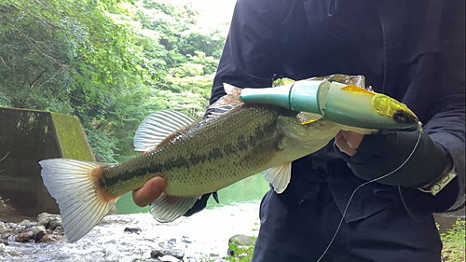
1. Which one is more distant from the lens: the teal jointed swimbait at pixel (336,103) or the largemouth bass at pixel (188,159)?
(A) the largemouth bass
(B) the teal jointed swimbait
(A) the largemouth bass
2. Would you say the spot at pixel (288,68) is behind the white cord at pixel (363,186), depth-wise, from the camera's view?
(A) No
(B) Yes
(B) Yes
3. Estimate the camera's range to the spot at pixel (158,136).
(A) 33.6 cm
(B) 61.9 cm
(B) 61.9 cm
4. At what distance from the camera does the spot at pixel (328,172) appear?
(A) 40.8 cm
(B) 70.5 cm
(B) 70.5 cm
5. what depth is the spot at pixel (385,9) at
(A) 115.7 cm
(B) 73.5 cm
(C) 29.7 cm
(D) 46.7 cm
(B) 73.5 cm
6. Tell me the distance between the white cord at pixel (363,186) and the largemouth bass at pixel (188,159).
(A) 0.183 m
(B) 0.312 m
(B) 0.312 m
